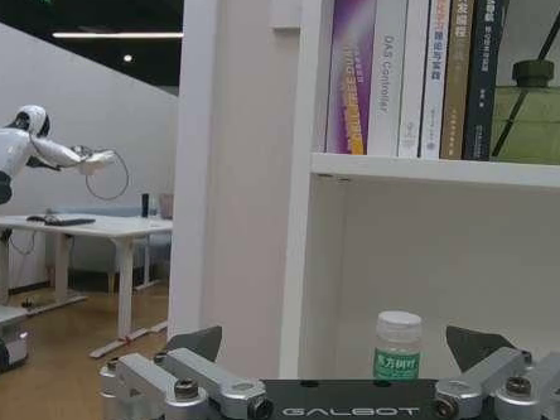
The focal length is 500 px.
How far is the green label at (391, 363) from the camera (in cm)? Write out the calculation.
Real span ~ 4.0 cm
Endpoints: (373, 363), (419, 363)
Apparent span = 419 - 373 = 46 px
Distance from the camera = focal length * real span / apparent span = 500 * 4.0 / 46 = 43.5 cm
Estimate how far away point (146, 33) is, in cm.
653.2
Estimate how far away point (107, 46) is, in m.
6.485
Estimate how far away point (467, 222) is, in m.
0.653
